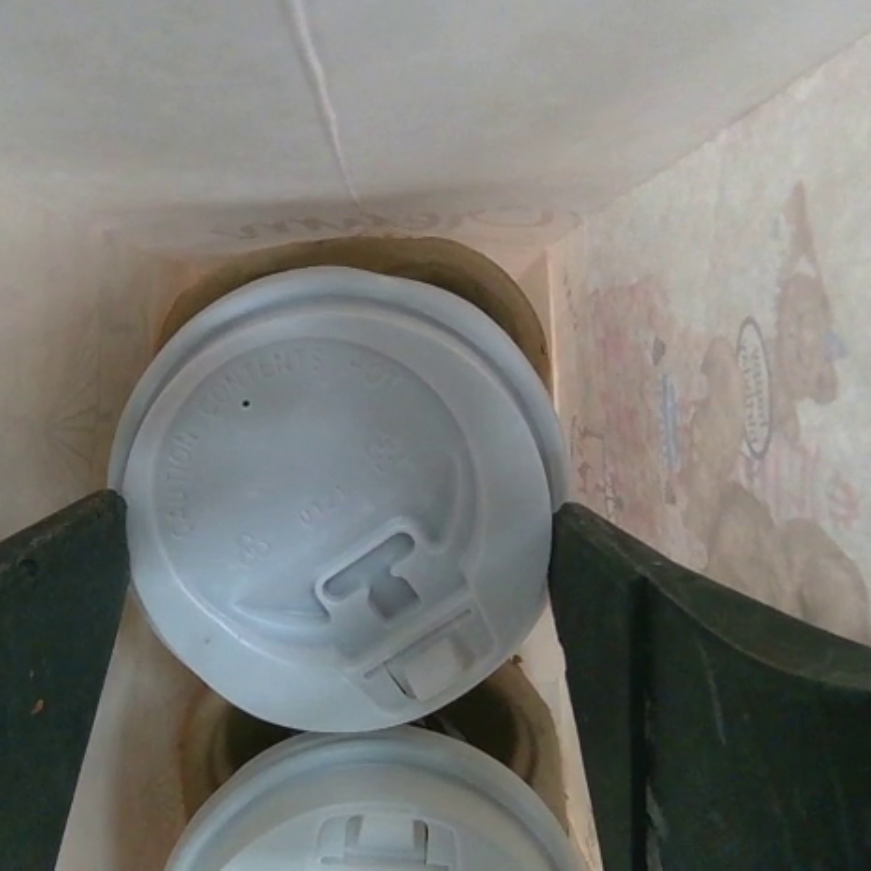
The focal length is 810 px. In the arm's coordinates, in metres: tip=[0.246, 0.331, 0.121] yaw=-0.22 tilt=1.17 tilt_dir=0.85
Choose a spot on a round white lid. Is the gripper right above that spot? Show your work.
Round white lid: at (338, 453)
Spot straight below the gripper: (335, 513)
Gap right in the picture ≈ -0.009 m
Gap up in the picture ≈ 0.010 m
Picture right, in the arm's axes = (cos(yaw), sin(yaw)) = (cos(-0.22), sin(-0.22)) = (0.976, -0.218)
Picture up, in the arm's axes = (-sin(yaw), cos(yaw)) = (0.218, 0.976)
Move = gap right · picture right + gap up · picture up = -0.009 · (0.976, -0.218) + 0.010 · (0.218, 0.976) = (-0.007, 0.012) m
Goal = tip + move = (0.246, 0.331) + (-0.007, 0.012) = (0.239, 0.343) m
Distance to move = √((-0.007)² + 0.012²) = 0.014 m
Lined up (within 0.02 m)? 0.014 < 0.02, so yes
